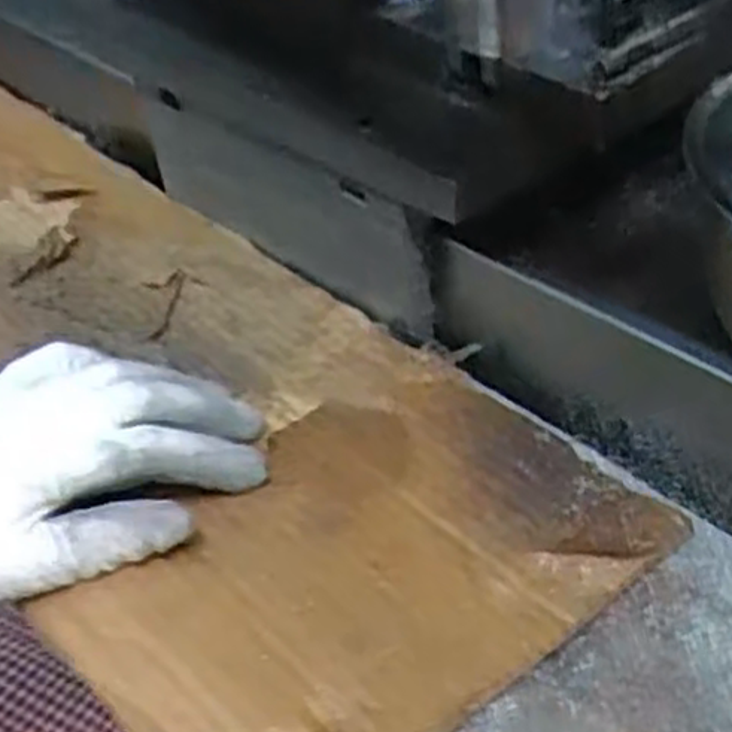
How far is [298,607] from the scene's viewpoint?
371 mm

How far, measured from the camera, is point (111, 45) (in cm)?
67.1

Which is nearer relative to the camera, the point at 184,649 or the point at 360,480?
the point at 184,649

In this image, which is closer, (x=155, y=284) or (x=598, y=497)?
(x=598, y=497)

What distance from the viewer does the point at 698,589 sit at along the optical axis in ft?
1.206

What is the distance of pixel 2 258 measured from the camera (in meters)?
0.605

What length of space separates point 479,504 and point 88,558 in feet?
0.500

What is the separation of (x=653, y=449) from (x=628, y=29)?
0.184 meters

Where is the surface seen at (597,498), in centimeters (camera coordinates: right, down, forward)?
(9.5, 5.5, 39.9)

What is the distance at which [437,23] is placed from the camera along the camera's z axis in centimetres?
47.7

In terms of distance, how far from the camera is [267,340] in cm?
51.7

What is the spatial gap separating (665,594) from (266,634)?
6.02 inches

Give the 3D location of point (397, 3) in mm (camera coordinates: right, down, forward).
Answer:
(18, -169, 506)

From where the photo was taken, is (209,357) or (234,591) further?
(209,357)

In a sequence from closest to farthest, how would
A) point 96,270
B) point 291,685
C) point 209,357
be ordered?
point 291,685, point 209,357, point 96,270

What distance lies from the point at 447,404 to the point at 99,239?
0.844ft

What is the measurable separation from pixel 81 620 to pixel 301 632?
0.085 m

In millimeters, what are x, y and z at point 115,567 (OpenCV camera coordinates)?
(-95, 79, 393)

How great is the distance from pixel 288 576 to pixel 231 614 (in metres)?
0.026

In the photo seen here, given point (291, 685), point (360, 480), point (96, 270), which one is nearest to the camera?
point (291, 685)

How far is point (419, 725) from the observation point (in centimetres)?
32.2

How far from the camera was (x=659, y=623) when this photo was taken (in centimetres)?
35.7

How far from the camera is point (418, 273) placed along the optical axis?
0.486 meters
